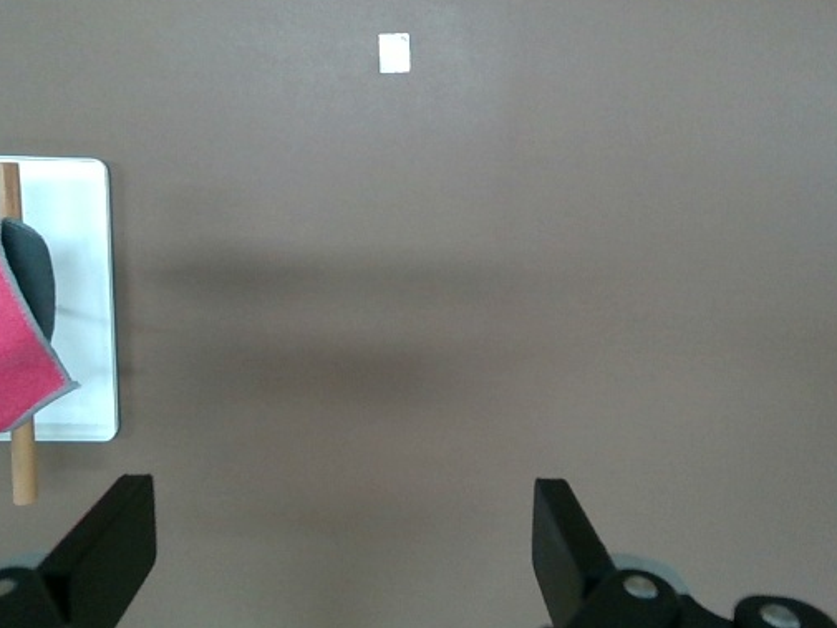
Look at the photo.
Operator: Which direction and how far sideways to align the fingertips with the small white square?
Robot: right by 15 mm
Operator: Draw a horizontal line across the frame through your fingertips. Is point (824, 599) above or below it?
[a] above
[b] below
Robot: b
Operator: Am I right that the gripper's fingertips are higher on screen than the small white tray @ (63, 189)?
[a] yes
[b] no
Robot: b
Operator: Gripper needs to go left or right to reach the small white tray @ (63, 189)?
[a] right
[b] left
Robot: b
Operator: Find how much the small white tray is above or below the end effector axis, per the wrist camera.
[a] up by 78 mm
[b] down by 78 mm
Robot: a
